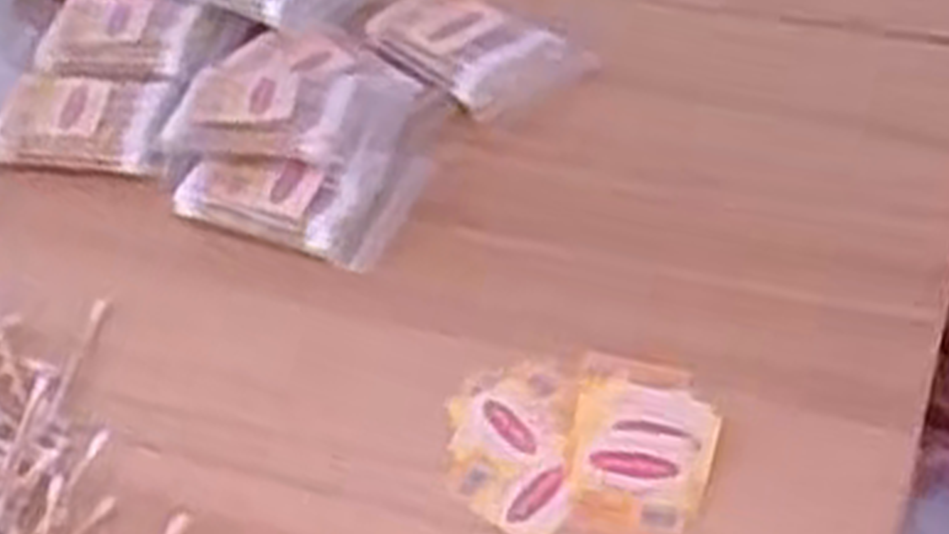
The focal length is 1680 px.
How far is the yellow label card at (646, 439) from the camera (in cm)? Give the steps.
Opposite edges: (652, 371), (653, 528)
Actual size ≈ 5.4 cm
Size in the image = √((653 − 652)² + (528 − 371)²) = 157 px
Depth = focal length × actual size ÷ size in the image = 1680 × 5.4 ÷ 157 = 57.8 cm
